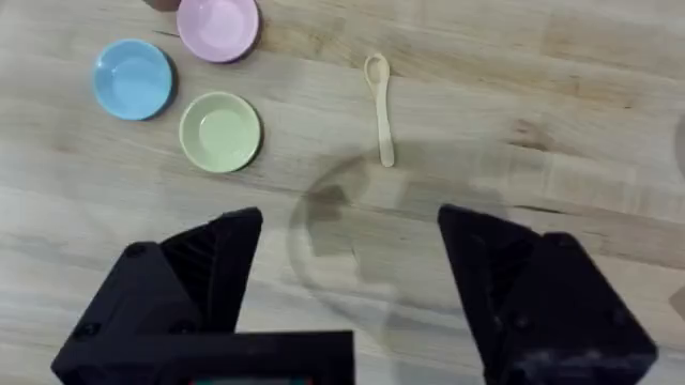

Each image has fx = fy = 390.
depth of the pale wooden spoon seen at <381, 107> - 38 cm
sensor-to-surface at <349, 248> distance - 40 cm
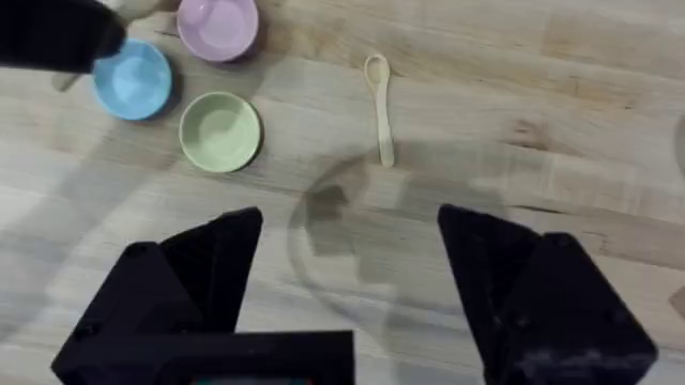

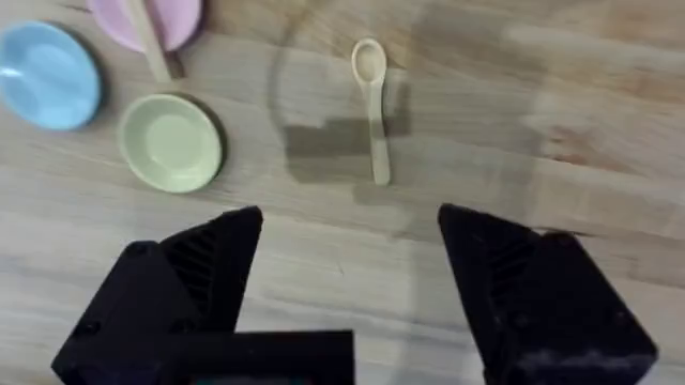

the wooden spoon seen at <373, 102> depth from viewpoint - 29 cm
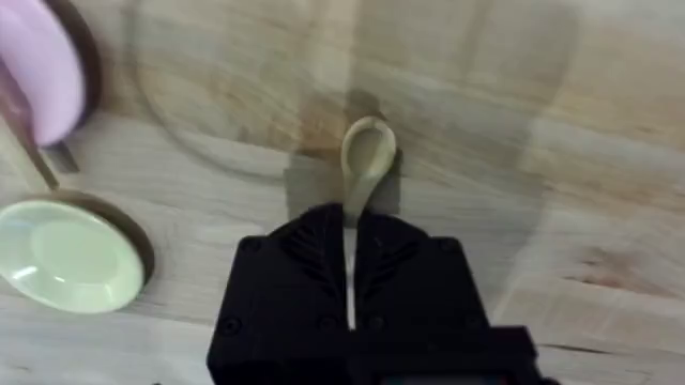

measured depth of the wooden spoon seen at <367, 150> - 19 cm
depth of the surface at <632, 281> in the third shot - 34 cm
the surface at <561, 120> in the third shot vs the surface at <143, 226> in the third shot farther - the surface at <143, 226> in the third shot
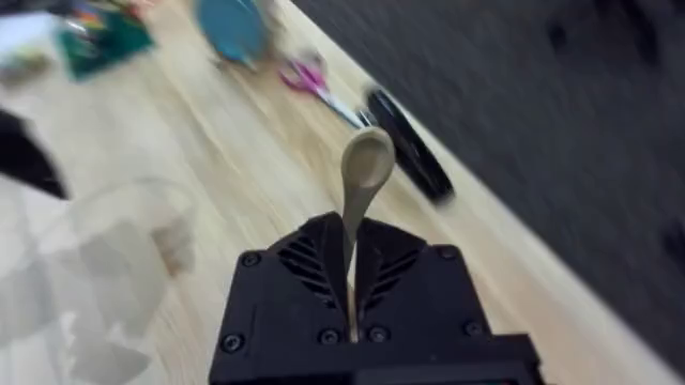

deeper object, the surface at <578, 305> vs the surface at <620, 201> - the surface at <620, 201>
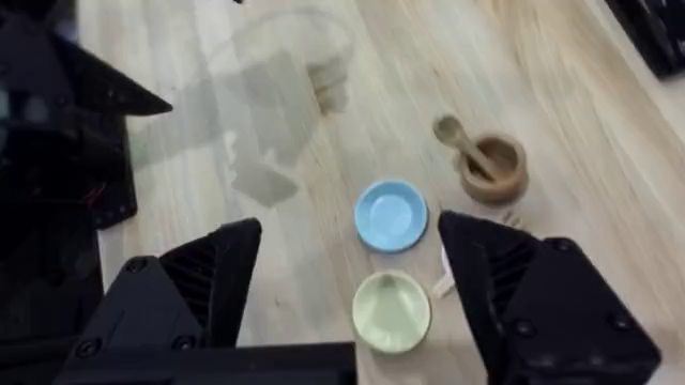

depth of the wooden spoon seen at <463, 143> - 35 cm
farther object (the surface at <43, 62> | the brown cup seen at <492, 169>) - the brown cup seen at <492, 169>
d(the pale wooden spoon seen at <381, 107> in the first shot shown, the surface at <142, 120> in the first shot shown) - 24 cm
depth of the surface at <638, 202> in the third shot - 31 cm
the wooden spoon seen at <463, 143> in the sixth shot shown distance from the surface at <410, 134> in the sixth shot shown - 10 cm
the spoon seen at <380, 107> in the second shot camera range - 38 cm
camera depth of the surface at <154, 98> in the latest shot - 28 cm
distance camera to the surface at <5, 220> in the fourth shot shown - 20 cm
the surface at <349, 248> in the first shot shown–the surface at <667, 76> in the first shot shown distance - 35 cm
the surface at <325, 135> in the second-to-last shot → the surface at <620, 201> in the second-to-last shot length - 136 cm
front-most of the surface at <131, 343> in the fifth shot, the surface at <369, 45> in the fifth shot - the surface at <131, 343> in the fifth shot
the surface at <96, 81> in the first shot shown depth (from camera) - 38 cm
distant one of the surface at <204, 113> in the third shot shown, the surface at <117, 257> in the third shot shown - the surface at <117, 257> in the third shot shown
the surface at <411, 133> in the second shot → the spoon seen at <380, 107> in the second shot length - 4 cm
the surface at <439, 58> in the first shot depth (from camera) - 38 cm
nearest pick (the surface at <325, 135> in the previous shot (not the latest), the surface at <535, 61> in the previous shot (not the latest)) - the surface at <325, 135> in the previous shot (not the latest)
